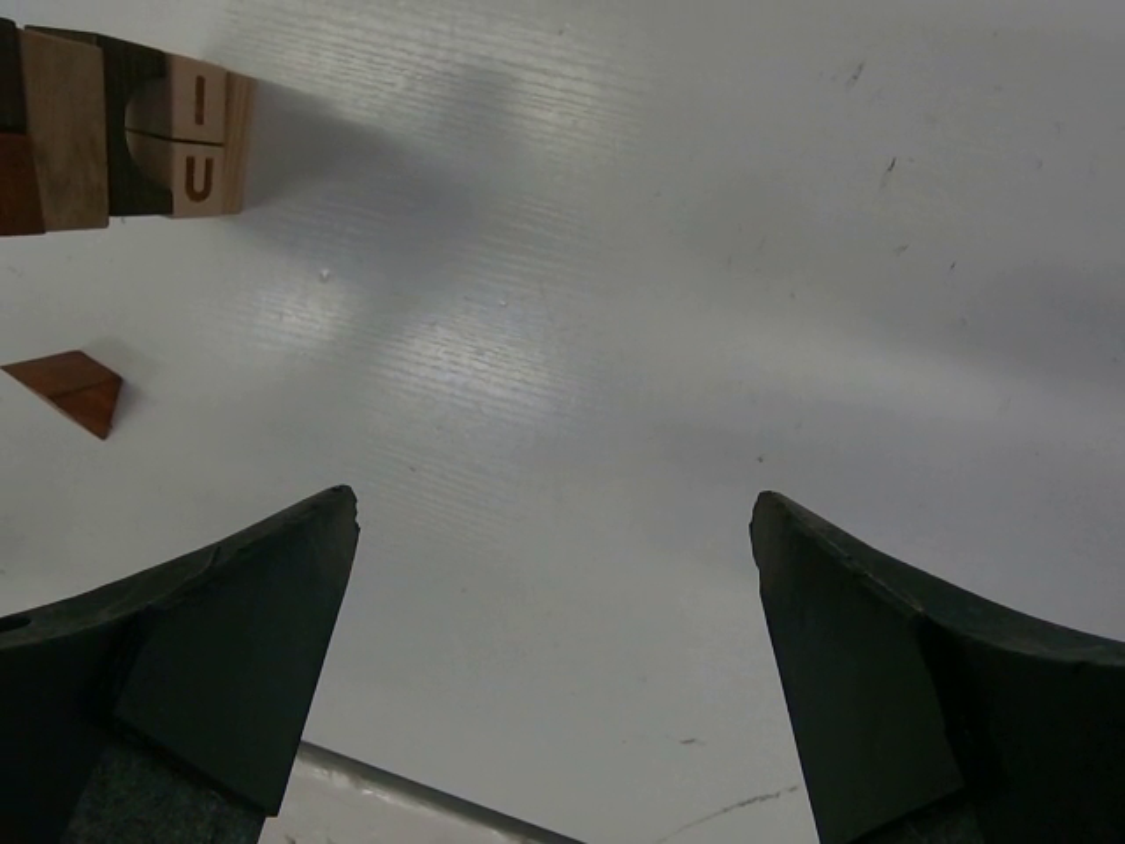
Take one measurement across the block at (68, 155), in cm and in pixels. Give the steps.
True span ≈ 5.8 cm
Edges: (60, 38), (73, 228)
Span in pixels = √((73 − 60)² + (228 − 38)²) = 190 px
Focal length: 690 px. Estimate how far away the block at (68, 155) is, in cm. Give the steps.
Depth = focal length × true span ÷ span in pixels = 690 × 5.8 ÷ 190 = 21.1 cm
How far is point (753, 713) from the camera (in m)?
0.336
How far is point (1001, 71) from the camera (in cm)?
23.7
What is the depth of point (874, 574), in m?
0.095
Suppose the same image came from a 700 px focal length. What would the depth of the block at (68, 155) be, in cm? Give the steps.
Depth = focal length × true span ÷ span in pixels = 700 × 5.8 ÷ 190 = 21.4 cm
